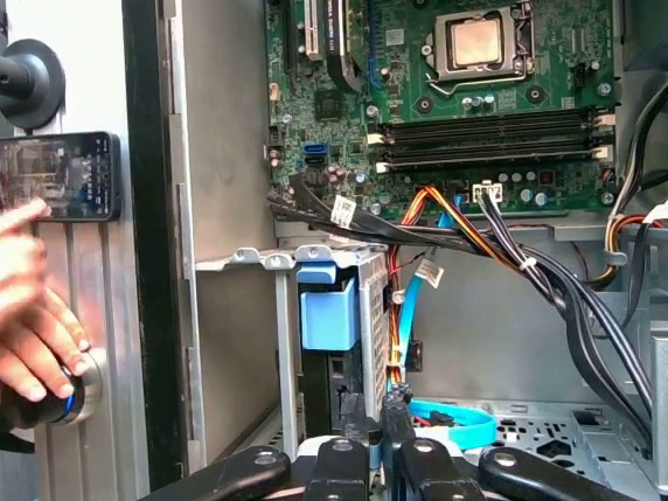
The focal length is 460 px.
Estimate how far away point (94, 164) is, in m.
0.404
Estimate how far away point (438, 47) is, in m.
0.324
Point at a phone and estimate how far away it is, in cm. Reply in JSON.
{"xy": [69, 169], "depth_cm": 41.1}
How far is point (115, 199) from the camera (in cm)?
40.4
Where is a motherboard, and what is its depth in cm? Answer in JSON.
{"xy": [451, 69], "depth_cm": 32.3}
